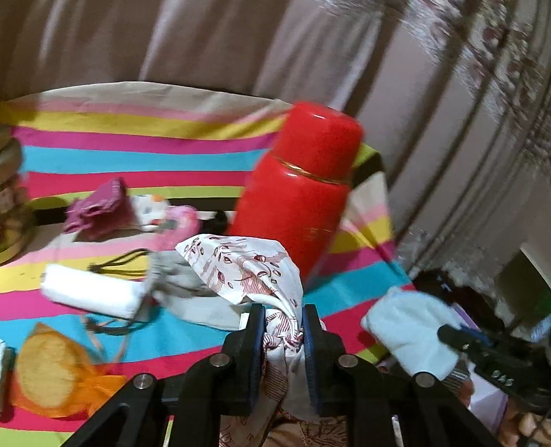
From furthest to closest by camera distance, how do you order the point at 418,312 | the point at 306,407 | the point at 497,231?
the point at 497,231 > the point at 418,312 > the point at 306,407

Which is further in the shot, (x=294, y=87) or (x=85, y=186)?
(x=294, y=87)

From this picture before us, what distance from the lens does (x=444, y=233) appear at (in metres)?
1.10

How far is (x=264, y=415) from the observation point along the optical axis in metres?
0.08

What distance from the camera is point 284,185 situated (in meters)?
0.24

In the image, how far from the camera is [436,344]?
0.19m

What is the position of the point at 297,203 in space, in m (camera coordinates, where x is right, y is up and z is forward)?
(0.021, 0.019, 0.245)

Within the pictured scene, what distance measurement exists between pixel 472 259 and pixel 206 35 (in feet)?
6.15

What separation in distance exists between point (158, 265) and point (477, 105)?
1.12 metres

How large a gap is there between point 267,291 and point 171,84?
0.55m

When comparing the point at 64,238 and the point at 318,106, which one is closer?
the point at 318,106

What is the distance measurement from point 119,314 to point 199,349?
92 millimetres

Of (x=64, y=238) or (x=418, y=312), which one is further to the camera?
(x=64, y=238)

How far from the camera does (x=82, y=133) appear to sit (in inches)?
16.16

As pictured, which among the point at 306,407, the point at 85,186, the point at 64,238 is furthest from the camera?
the point at 85,186

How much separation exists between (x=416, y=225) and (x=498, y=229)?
83.2 cm

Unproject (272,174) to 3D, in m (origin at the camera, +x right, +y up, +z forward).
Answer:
(-0.003, 0.048, 0.250)

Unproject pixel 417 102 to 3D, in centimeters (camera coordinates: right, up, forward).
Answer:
(38.8, 34.6, 56.9)

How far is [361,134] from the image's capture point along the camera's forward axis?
23.7 cm

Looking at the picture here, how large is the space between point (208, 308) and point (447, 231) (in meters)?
1.26

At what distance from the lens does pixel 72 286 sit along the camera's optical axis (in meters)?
0.20

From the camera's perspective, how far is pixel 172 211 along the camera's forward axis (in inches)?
12.70

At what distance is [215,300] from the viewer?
282 millimetres
